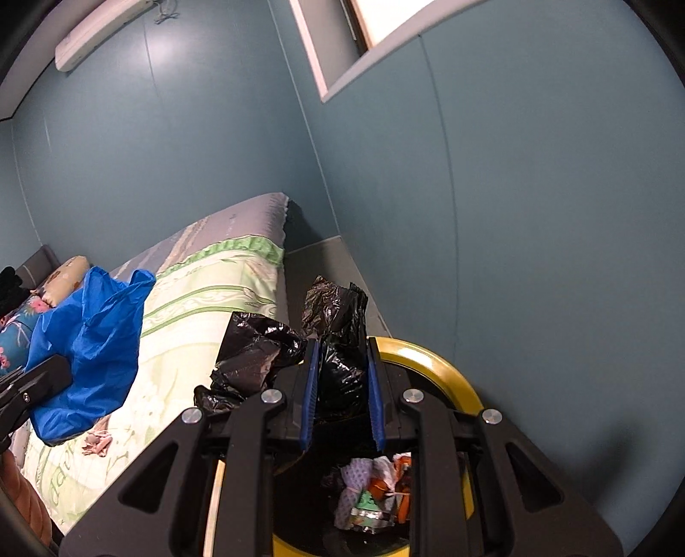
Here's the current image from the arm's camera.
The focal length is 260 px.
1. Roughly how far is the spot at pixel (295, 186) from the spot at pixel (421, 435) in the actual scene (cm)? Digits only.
170.8
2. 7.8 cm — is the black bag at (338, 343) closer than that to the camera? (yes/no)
no
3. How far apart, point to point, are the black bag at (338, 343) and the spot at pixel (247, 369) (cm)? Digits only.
4.4
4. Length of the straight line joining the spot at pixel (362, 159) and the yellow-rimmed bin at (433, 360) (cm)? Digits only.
46.6
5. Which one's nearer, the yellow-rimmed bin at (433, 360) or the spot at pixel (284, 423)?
spot at pixel (284, 423)
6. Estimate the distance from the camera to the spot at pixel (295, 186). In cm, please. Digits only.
161.2
